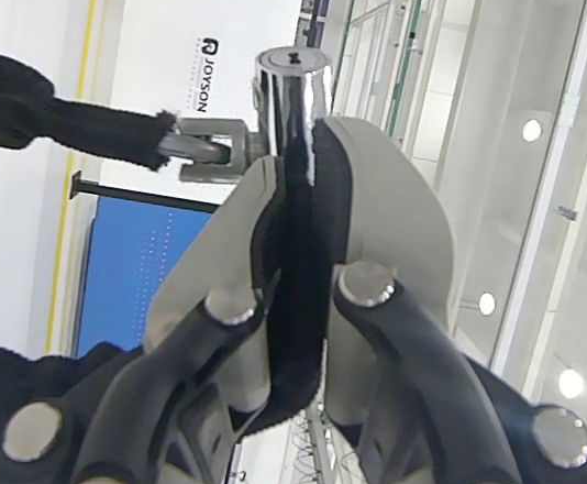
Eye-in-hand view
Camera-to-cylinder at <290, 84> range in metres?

0.1

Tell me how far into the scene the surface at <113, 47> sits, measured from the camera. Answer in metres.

2.6

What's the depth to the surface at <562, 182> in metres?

3.8

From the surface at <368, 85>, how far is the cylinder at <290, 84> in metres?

5.6

